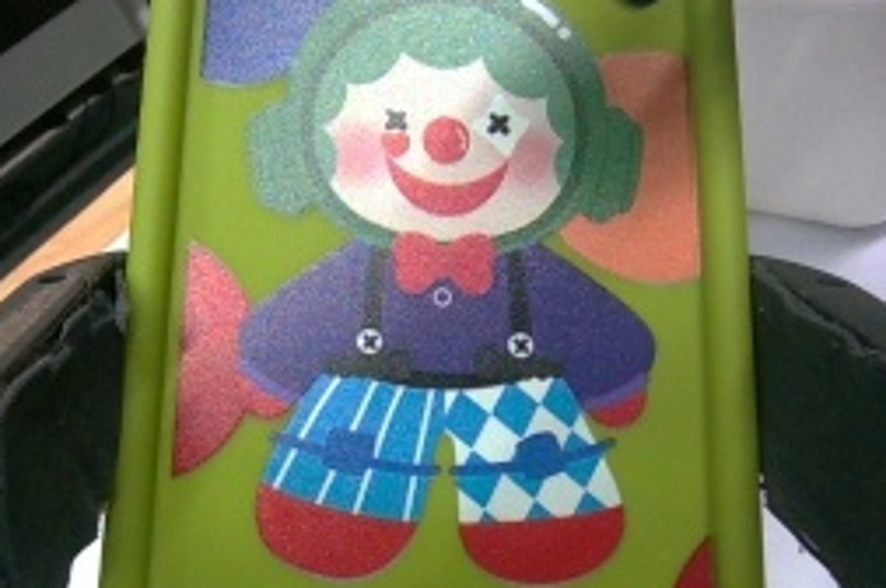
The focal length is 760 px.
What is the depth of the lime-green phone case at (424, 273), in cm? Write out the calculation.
True size ≈ 6.7 cm
Opposite edges: (131, 273), (744, 273)
Apparent size = 744 - 131 = 613 px
Distance = focal length · true size / apparent size = 760 · 6.7 / 613 = 8.3 cm
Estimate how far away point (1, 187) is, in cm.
206.2
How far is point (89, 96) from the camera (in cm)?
218.2
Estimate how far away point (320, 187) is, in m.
0.086
